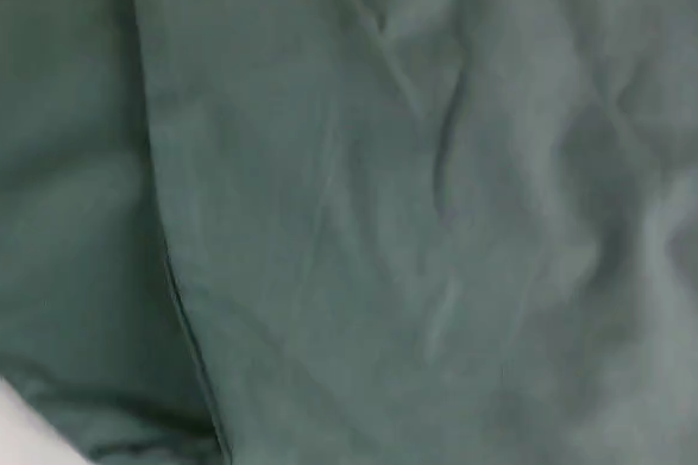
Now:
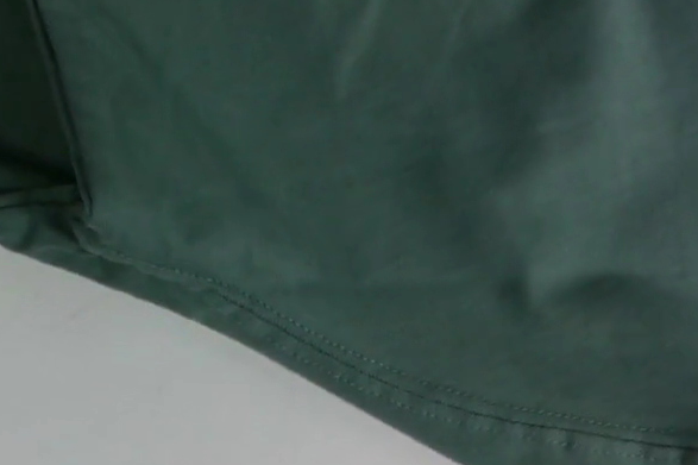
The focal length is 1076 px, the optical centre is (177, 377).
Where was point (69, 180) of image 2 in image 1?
[211, 435]
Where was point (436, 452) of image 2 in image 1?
out of view
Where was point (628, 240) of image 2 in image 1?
[693, 463]
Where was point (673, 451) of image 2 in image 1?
out of view
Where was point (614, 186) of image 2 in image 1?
[674, 417]
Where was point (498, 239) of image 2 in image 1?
out of view
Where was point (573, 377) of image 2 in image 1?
out of view
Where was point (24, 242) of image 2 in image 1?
out of view
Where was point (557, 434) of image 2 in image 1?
out of view
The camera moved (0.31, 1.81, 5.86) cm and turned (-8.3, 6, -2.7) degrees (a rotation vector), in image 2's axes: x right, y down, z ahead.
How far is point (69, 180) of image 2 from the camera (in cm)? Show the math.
Match in image 1: (211, 435)
Lens distortion: small
Without the rotation = (211, 435) rotated by (8.3, -6, 2.7) degrees = (99, 278)
Shift in y = 278 - 180 = 98 px
Pixels from centre = 278 - 377 = -99 px
Depth = (focal length * move down - pixels from centre * move ahead) / shift = (1076 * 1.81 - (-99) * 5.86) / 98 = (1947.56 - (-580.14)) / 98 = 2527.7 / 98 = 25.8 cm
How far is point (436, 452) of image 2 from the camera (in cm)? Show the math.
Match in image 1: out of view, so can't triangulate
Depth ~ 27.4 cm
